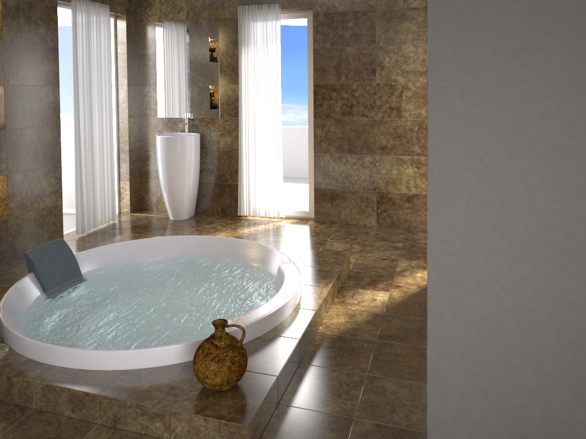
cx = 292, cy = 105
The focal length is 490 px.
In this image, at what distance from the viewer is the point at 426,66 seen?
15.4 feet

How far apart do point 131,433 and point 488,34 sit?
206cm

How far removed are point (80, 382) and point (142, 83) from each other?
12.7ft

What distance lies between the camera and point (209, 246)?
12.8 feet

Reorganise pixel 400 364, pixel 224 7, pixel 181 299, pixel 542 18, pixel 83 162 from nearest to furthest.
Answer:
pixel 542 18
pixel 400 364
pixel 181 299
pixel 83 162
pixel 224 7

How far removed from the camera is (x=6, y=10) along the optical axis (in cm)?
396

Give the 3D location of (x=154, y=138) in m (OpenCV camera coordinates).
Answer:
(-1.57, 0.37, 5.61)

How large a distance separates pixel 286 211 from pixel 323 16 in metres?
2.09

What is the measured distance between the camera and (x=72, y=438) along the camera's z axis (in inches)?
77.3

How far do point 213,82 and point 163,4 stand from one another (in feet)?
3.48

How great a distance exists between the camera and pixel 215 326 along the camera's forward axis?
2.07 m

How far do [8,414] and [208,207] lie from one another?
132 inches

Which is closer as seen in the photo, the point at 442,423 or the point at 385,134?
the point at 442,423

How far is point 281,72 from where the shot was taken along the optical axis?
20043mm

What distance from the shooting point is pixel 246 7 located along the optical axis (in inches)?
204

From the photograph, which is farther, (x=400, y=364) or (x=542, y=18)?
(x=400, y=364)

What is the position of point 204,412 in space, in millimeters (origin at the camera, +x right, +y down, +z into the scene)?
(-344, 1196, 1924)

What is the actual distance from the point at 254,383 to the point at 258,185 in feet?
10.2

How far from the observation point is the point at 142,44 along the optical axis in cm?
562

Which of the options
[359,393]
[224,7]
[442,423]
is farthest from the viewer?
[224,7]

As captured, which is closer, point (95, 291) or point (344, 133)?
point (95, 291)

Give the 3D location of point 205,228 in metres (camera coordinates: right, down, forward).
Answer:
(-0.87, 1.22, 4.90)

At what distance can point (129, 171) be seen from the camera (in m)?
5.50
